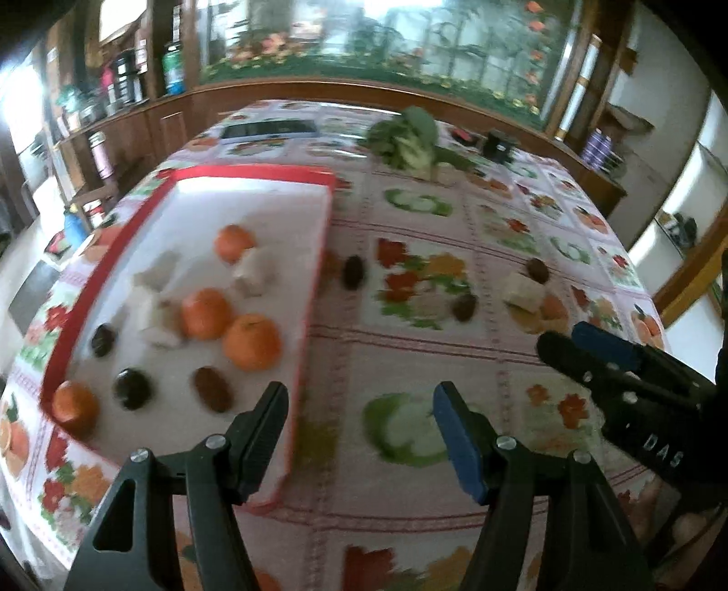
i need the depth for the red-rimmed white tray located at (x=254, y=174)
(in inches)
10
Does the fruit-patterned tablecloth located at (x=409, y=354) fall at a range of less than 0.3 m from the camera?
Yep.
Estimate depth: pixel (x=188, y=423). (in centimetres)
14
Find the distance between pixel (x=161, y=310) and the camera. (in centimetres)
14
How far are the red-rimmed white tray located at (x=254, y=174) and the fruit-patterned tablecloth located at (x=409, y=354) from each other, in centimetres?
25
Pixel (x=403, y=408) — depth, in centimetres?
17
